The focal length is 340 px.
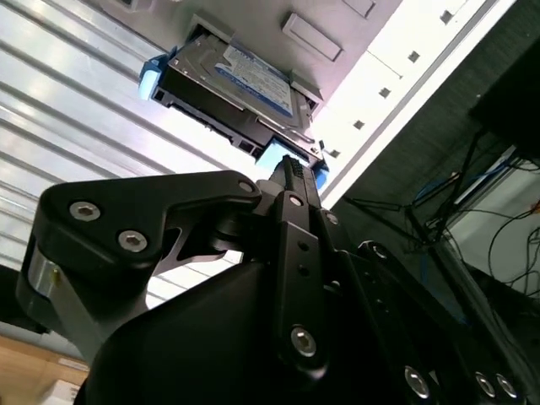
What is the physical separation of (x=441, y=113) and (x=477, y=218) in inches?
16.64

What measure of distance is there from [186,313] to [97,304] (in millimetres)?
20

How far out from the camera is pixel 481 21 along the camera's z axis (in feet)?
0.96

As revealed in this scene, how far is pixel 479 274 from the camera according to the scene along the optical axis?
1.40 m

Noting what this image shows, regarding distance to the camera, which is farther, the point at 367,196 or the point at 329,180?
the point at 367,196

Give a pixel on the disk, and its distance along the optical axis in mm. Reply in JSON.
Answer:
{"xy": [232, 80], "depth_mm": 204}

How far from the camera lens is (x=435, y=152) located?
4.017 ft

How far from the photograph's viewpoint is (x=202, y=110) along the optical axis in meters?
0.18

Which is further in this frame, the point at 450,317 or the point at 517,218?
the point at 517,218

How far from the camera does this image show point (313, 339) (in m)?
0.07

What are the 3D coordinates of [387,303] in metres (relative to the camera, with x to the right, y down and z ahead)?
(0.031, 0.027, 0.087)

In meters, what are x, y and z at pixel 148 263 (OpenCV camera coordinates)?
(-0.027, 0.014, 0.074)

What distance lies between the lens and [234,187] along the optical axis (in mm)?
114

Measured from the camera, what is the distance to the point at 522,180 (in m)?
1.15

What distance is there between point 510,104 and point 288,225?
4.049 feet

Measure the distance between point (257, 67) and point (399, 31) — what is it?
0.452 feet

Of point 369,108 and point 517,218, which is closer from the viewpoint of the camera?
point 369,108

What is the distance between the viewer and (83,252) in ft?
0.23
